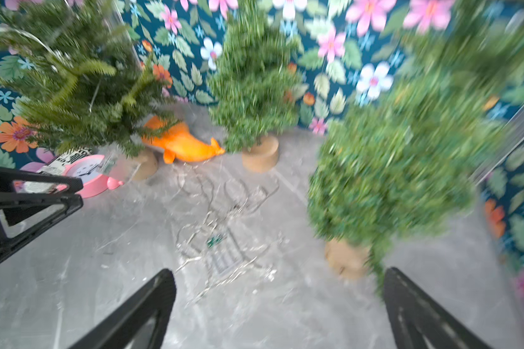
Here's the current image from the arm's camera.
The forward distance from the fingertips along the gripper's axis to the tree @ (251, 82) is 0.344 meters.
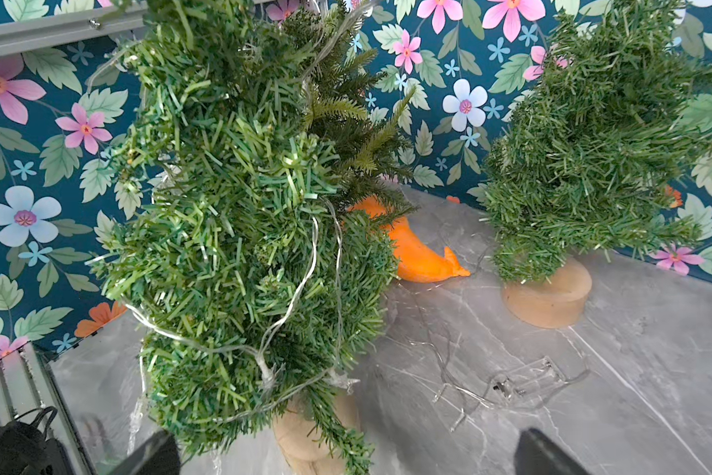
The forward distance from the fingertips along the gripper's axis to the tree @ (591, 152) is 0.255 meters.
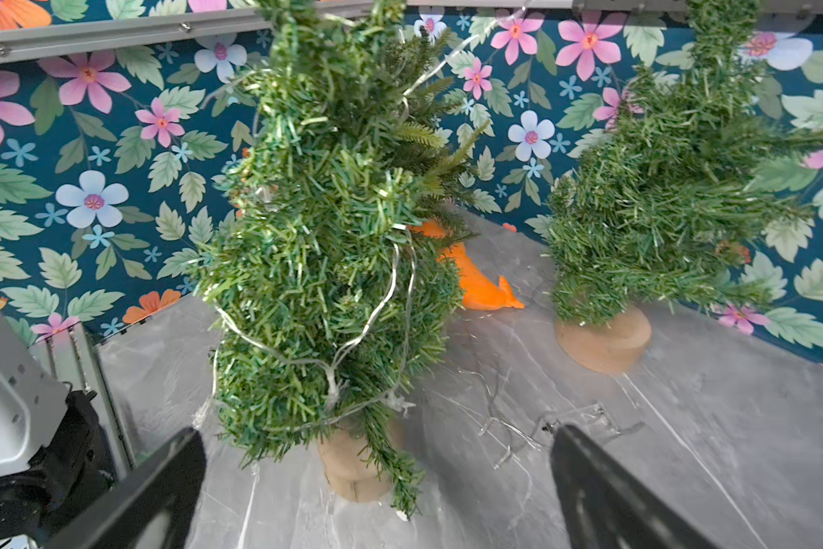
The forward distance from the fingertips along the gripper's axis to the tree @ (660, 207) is 0.235 meters.
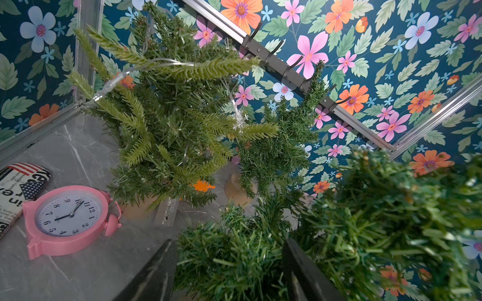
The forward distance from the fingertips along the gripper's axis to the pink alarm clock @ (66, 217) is 0.149 meters.
